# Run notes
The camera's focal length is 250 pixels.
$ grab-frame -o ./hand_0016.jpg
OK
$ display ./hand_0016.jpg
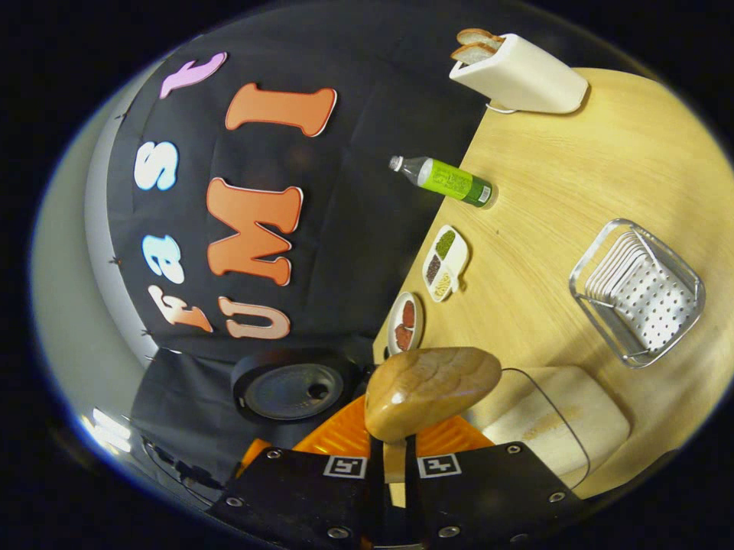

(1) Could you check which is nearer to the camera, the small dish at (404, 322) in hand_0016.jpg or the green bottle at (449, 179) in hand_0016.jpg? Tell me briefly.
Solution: The green bottle.
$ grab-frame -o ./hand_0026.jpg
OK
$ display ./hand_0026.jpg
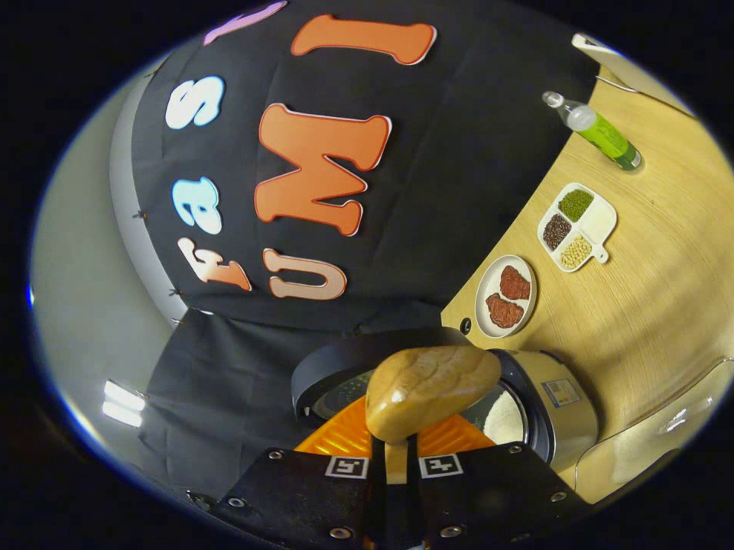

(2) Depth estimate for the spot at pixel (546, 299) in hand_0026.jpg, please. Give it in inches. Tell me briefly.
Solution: About 14.7 inches.
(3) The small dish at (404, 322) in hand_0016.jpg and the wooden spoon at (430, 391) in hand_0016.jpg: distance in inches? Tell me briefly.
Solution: Best guess: 24.1 inches.
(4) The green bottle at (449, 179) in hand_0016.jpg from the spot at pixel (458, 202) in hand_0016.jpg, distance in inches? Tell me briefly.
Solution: roughly 7.7 inches
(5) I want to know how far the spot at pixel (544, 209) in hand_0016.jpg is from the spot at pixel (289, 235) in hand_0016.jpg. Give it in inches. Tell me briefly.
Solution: Roughly 24.6 inches.
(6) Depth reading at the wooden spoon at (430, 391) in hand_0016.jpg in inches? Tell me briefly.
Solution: Roughly 2.7 inches from the viewpoint.
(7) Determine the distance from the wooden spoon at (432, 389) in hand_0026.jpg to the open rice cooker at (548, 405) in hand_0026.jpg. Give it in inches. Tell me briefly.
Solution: Around 7.8 inches.
